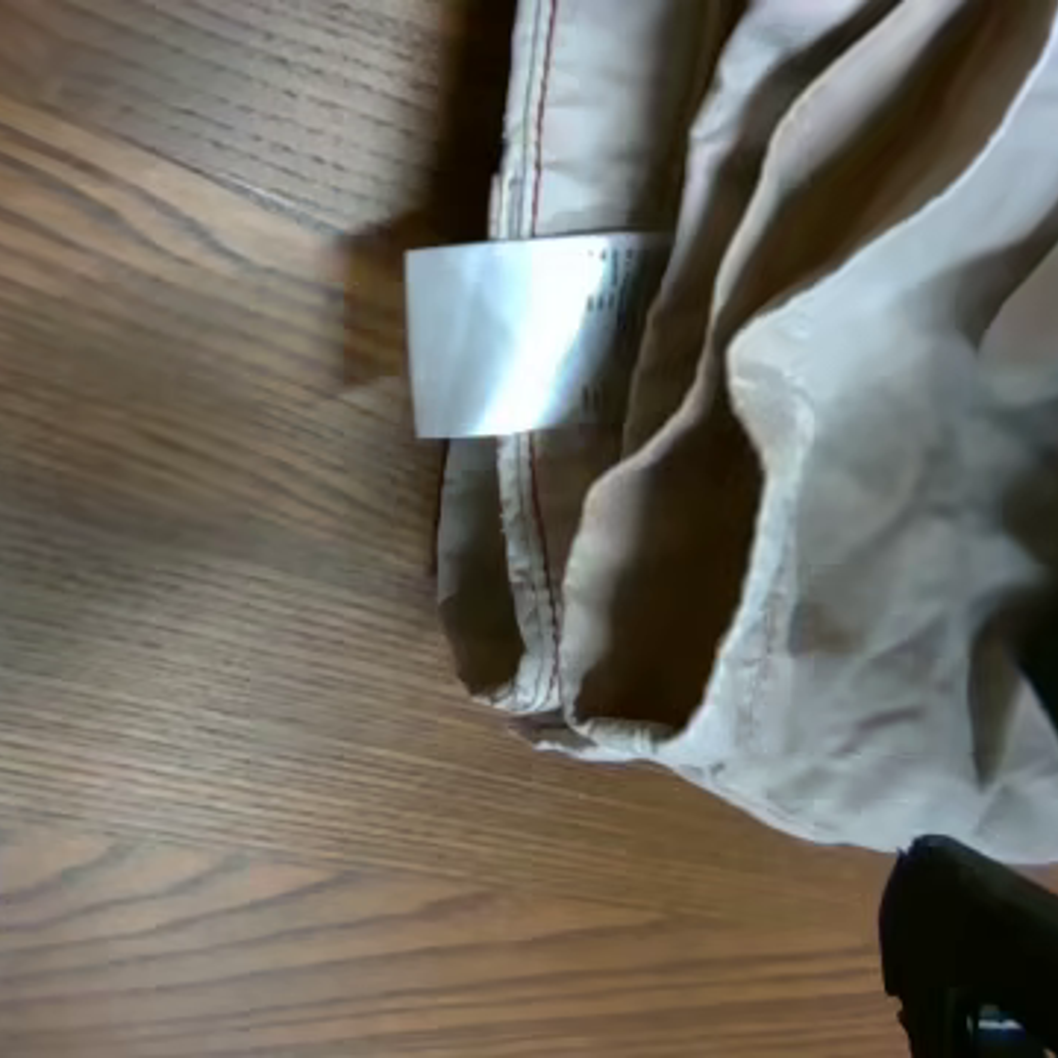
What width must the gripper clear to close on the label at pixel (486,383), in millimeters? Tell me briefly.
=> The width of the label at pixel (486,383) is 49 millimeters.
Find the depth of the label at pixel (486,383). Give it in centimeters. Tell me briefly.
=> Relative to the camera, the label at pixel (486,383) sits at a depth of 19.8 centimeters.
